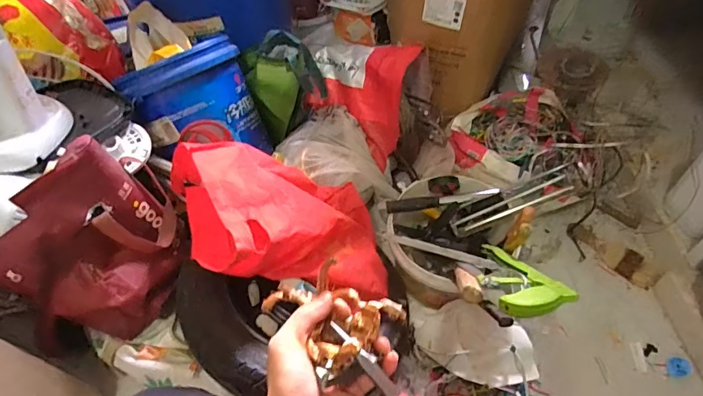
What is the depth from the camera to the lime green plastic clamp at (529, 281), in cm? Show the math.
Edges: (483, 246), (578, 299)
Real size across the view ≈ 16.1 cm
Size in the image = √((578 − 483)² + (299 − 246)²) = 109 px
Focal length ≈ 450 px
Distance = focal length × real size / size in the image = 450 × 16.1 / 109 = 66.5 cm
